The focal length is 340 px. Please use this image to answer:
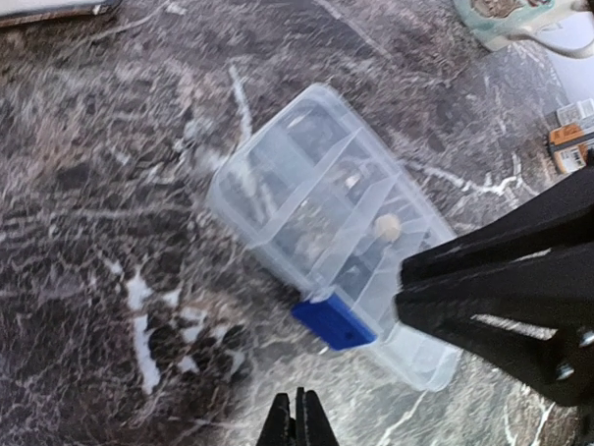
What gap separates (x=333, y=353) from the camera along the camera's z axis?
12.8 cm

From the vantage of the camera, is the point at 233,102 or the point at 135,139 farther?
the point at 233,102

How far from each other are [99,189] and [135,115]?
0.030 meters

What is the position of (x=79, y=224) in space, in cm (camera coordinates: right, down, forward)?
(-7.0, 0.0, 9.3)

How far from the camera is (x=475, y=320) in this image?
100mm

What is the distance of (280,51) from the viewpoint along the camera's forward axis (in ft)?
0.475

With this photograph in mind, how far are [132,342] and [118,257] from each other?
0.091 ft

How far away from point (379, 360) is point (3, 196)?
0.160m

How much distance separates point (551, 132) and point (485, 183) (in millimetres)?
203

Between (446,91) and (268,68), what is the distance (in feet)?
0.446

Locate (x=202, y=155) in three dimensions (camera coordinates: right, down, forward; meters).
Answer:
(-0.034, -0.025, 0.118)

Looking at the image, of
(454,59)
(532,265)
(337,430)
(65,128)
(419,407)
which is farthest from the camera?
(454,59)

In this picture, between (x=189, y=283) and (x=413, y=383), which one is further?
(x=413, y=383)

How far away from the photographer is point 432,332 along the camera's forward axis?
0.103m

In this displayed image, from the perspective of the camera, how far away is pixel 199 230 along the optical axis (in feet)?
0.370

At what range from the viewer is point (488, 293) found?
8.1 cm

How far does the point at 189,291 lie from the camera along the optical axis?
0.107 metres

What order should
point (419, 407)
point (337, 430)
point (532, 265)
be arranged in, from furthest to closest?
point (419, 407) > point (337, 430) > point (532, 265)

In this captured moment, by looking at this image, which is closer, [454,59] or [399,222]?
[399,222]

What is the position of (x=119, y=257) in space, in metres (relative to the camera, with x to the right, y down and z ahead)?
(-0.057, 0.011, 0.098)

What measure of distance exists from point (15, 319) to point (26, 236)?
2.7cm

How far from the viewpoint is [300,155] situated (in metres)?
0.138

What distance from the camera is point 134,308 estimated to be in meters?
0.097
